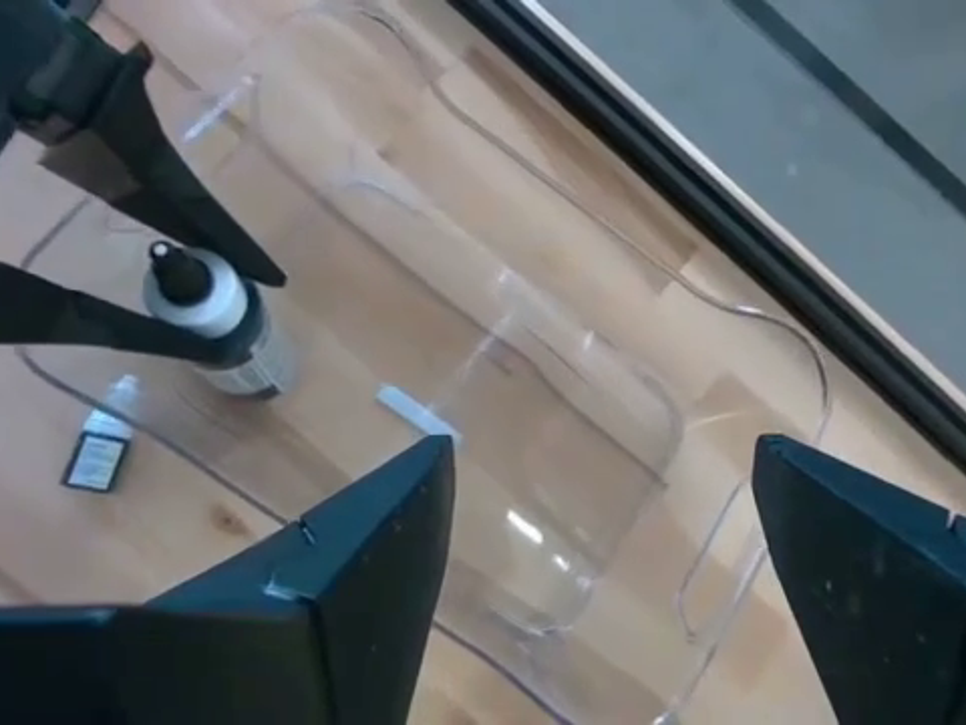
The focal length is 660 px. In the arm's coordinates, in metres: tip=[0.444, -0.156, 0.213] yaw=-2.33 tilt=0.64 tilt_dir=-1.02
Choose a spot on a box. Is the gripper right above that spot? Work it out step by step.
Box: at (524, 405)
Where the gripper would land: (497, 512)
Offset right in the picture ≈ 0.012 m
Offset up in the picture ≈ 0.053 m
Picture right, in the arm's axes = (cos(yaw), sin(yaw)) = (cos(-2.33), sin(-2.33)) = (-0.688, -0.725)
Picture up, in the arm's axes = (-sin(yaw), cos(yaw)) = (0.725, -0.688)
Move = offset right * picture right + offset up * picture up = 0.012 * (-0.688, -0.725) + 0.053 * (0.725, -0.688) = (0.030, -0.045) m
Goal = tip + move = (0.444, -0.156) + (0.030, -0.045) = (0.474, -0.201) m
Distance to move = sqrt(0.030^2 + (-0.045)^2) = 0.054 m
Lined up (within 0.02 m)? 0.054 >= 0.02, so no
